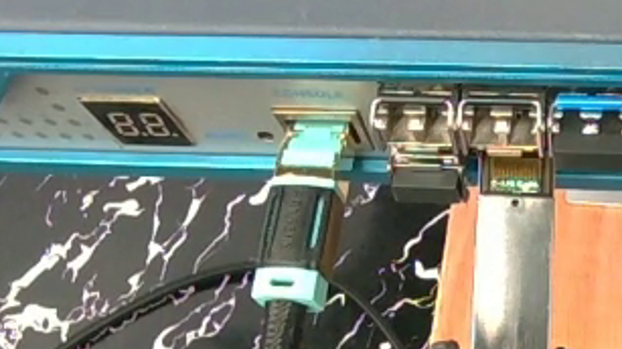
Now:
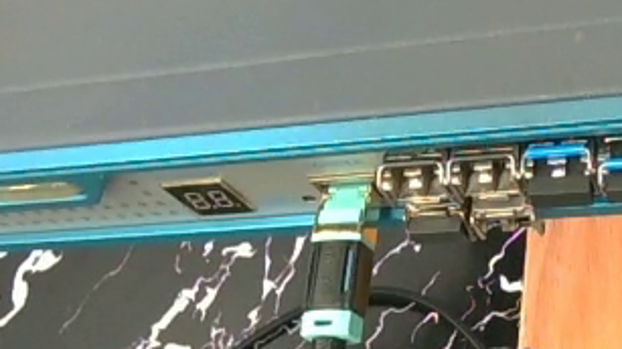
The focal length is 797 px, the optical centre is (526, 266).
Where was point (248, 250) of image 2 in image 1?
[134, 208]
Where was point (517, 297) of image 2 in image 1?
[432, 285]
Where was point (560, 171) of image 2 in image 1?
[593, 127]
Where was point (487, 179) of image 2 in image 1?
[503, 128]
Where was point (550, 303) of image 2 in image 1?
[467, 294]
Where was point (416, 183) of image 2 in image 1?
[416, 124]
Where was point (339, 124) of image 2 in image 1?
[332, 41]
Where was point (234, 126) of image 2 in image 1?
[193, 28]
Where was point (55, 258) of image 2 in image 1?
out of view
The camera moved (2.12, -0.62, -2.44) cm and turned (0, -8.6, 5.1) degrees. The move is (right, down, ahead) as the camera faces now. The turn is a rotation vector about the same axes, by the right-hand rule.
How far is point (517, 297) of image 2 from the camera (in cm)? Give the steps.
In image 1: (432, 285)
Lens distortion: small
Corrected for the turn = (432, 285) rotated by (0, 8.6, -5.1) degrees = (554, 288)
Disparity in x = 554 - 517 = 37 px
Pixels from centre = 554 - 526 = 28 px
Depth = (focal length × move right - pixels from centre × move ahead) / disparity = (797 × 2.12 - 28 × (-2.44)) / 37 = (1689.64 - (-68.32)) / 37 = 1757.96 / 37 = 47.5 cm
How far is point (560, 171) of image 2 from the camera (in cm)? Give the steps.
In image 1: (593, 127)
Lens distortion: small
Corrected for the turn = (593, 127) rotated by (0, 8.6, -5.1) degrees = (703, 113)
Disparity in x = 703 - 560 = 143 px
Pixels from centre = 703 - 526 = 177 px
Depth = (focal length × move right - pixels from centre × move ahead) / disparity = (797 × 2.12 - 177 × (-2.44)) / 143 = (1689.64 - (-431.88)) / 143 = 2121.52 / 143 = 14.8 cm
